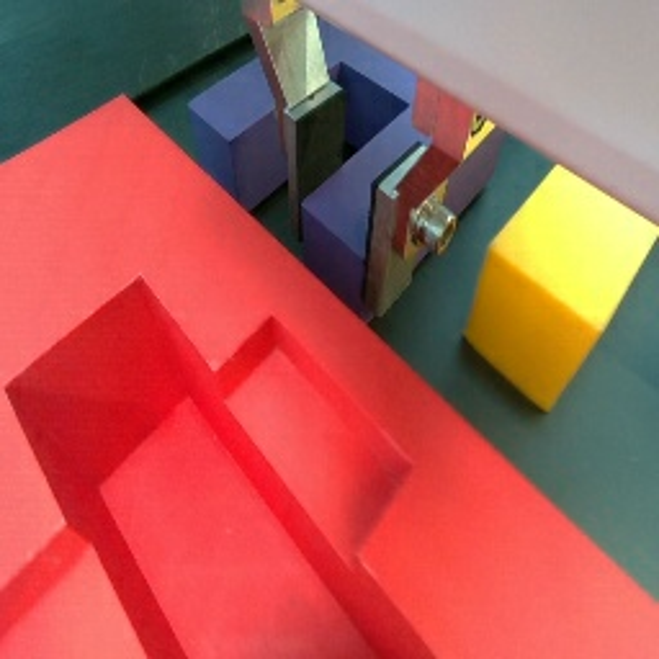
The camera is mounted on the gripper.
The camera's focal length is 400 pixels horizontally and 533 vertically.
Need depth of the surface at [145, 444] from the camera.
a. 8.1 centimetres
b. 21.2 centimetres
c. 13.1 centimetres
c
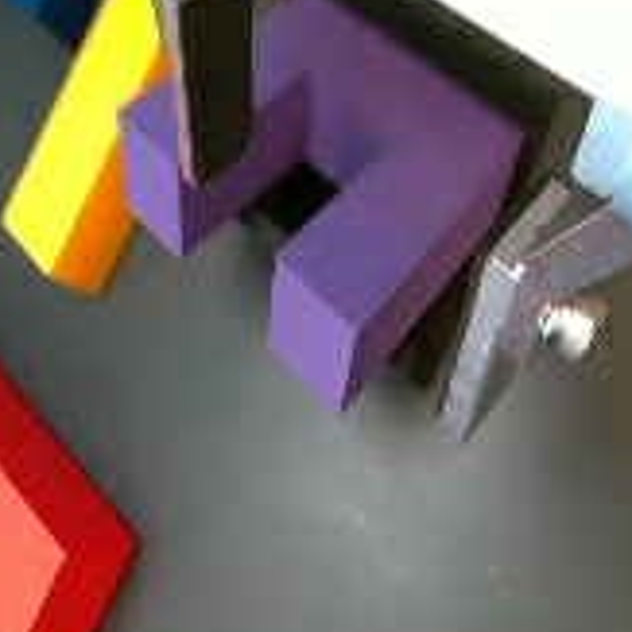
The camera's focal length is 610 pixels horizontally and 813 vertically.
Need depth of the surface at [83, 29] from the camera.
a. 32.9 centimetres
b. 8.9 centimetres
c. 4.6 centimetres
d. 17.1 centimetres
a
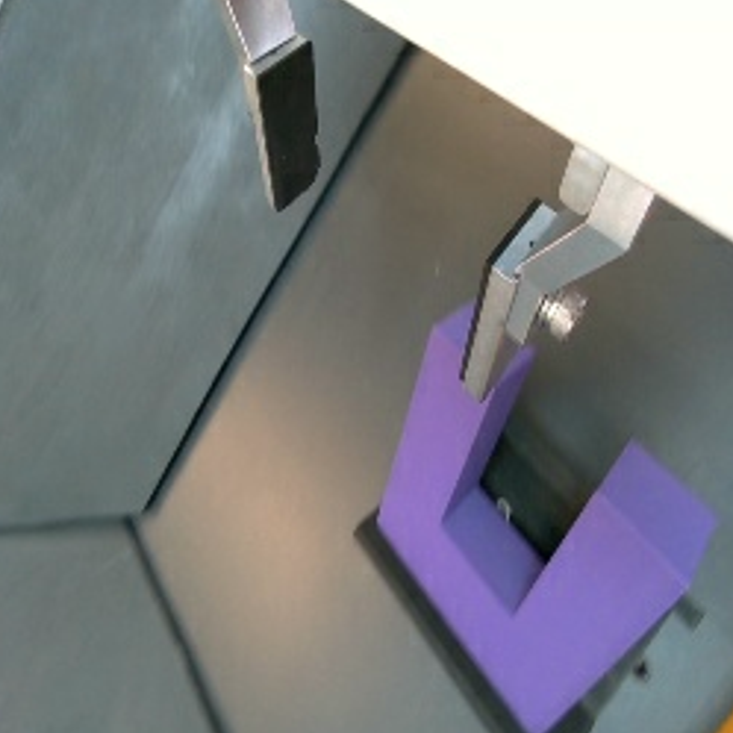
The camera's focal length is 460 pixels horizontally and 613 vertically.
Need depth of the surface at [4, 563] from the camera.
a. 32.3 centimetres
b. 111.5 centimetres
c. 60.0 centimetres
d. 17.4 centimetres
a
